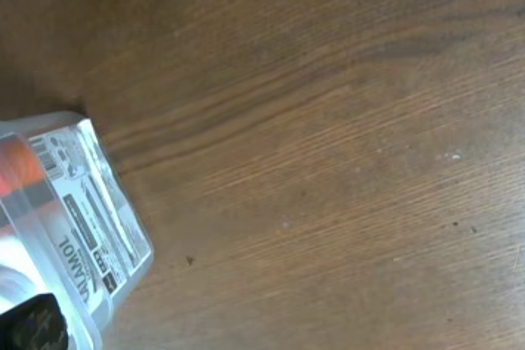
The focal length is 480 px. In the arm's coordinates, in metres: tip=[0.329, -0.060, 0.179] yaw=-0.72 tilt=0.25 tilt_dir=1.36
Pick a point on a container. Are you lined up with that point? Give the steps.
Container: pixel (107, 229)
Where the gripper would land: (337, 138)
Offset right in the image ≈ -0.125 m
Offset up in the image ≈ -0.047 m
Image right, in the arm's axes = (cos(yaw), sin(yaw)) = (cos(-0.72), sin(-0.72)) = (0.752, -0.659)
Image up, in the arm's axes = (-sin(yaw), cos(yaw)) = (0.659, 0.752)
Move = offset right × image right + offset up × image up = -0.125 × (0.752, -0.659) + (-0.047) × (0.659, 0.752) = (-0.125, 0.047) m
Goal = tip + move = (0.329, -0.060) + (-0.125, 0.047) = (0.204, -0.013) m
Length of the move = √((-0.125)² + 0.047²) = 0.134 m
Lined up (within 0.02 m)? 0.134 ≥ 0.02, so no
